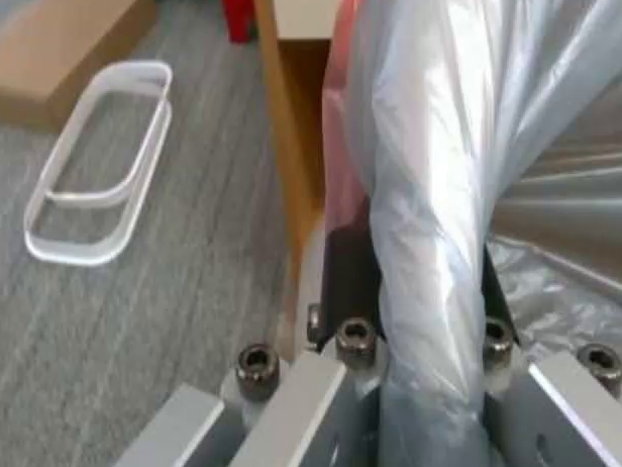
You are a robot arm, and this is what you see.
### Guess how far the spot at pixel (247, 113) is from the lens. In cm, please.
That's 78.4 centimetres.

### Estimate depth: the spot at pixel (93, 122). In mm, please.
It's roughly 807 millimetres from the lens.

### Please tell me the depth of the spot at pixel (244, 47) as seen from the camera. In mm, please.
It's roughly 887 millimetres from the lens.

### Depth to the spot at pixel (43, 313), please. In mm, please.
About 618 millimetres.

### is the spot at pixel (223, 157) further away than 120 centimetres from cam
No

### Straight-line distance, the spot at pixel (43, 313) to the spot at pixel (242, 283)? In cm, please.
Close to 23.8 centimetres.

